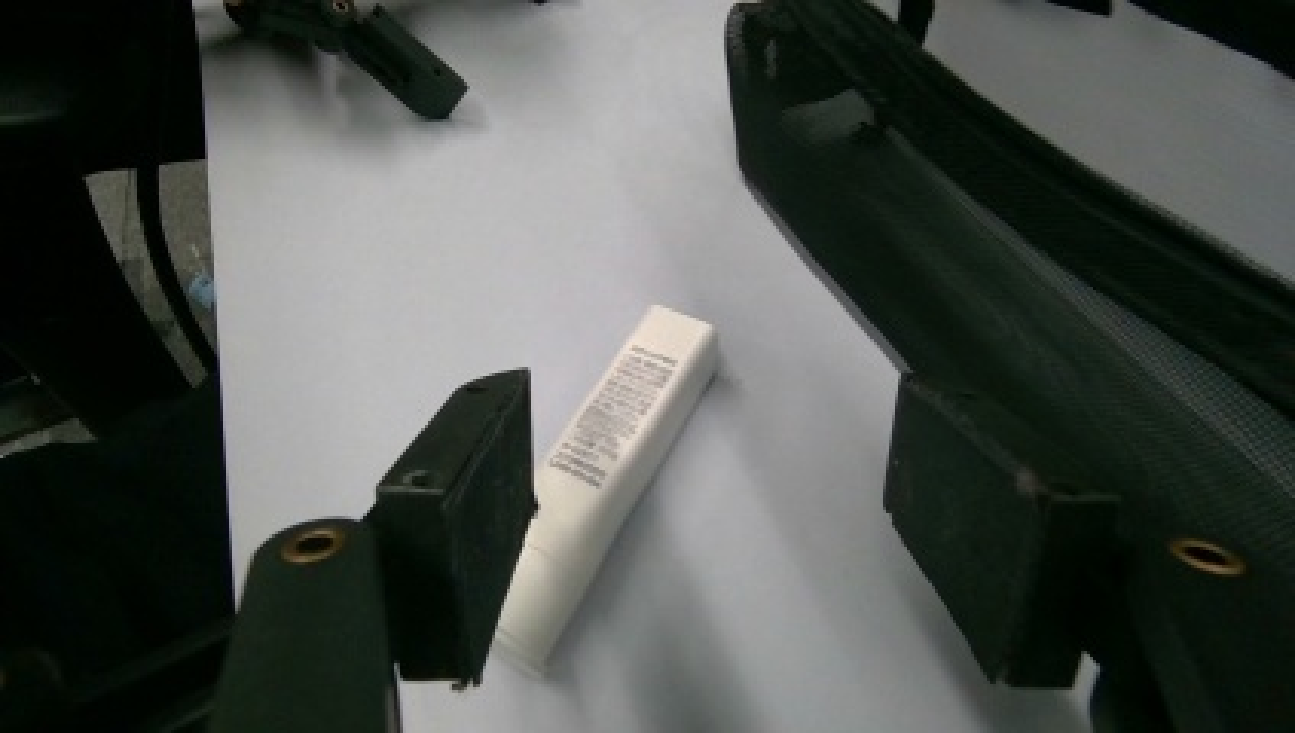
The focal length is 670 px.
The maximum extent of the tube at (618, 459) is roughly 87 mm.
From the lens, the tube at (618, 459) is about 145 mm away.
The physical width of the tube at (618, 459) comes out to 22 mm.
